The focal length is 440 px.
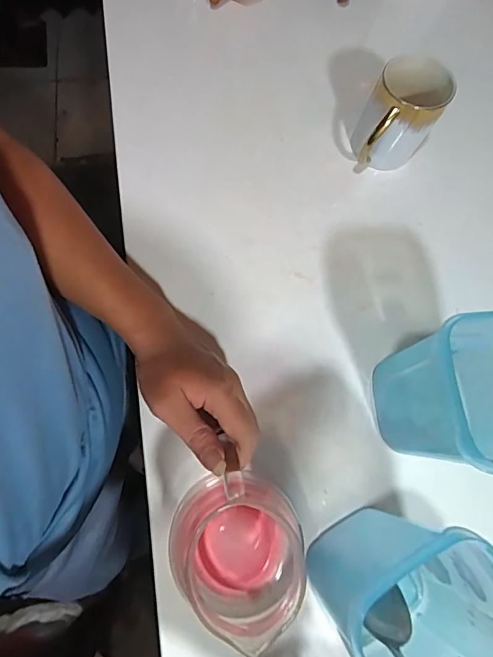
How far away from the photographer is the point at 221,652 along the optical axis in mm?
386

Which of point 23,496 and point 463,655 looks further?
point 463,655

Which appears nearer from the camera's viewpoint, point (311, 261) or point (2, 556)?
point (2, 556)

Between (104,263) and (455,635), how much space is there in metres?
0.377

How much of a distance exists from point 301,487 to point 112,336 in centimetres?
21.8

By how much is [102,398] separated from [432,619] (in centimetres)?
31.7

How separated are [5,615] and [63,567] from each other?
82.4 centimetres

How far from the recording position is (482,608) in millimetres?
327

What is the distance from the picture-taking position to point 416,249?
470mm

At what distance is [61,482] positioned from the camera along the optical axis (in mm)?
337

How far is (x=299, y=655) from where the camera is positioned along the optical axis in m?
0.386

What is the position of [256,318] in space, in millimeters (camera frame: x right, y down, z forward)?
(8, -15, 446)

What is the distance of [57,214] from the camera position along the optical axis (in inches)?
13.79

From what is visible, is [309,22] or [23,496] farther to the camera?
[309,22]

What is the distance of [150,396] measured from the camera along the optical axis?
1.136 ft

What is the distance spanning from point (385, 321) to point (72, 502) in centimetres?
33.3

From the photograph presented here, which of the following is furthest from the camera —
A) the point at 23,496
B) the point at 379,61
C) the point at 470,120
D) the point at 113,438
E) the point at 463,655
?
the point at 470,120

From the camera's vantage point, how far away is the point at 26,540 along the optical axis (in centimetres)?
31.6

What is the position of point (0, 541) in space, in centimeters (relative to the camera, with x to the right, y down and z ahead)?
(-15.4, 12.9, 28.7)

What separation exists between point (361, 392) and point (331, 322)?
71 mm

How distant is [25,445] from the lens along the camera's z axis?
0.276 meters

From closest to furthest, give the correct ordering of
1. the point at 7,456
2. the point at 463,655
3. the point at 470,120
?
the point at 7,456
the point at 463,655
the point at 470,120

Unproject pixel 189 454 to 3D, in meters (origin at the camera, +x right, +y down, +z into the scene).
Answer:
(-0.053, 0.107, 0.410)
